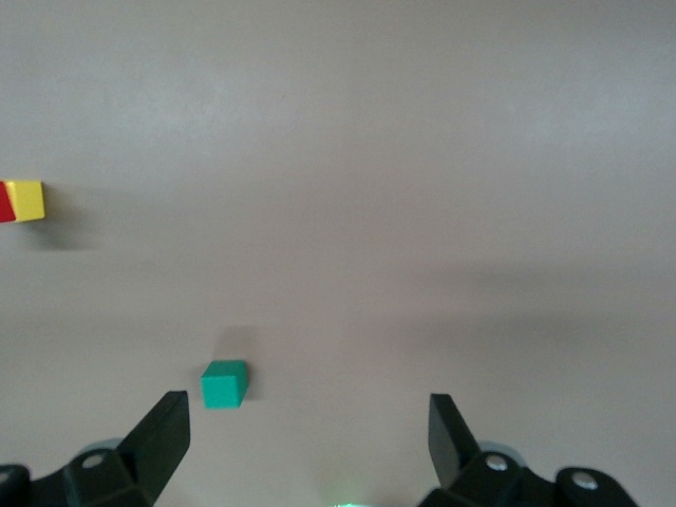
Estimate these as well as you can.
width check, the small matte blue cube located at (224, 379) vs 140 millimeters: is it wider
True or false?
False.
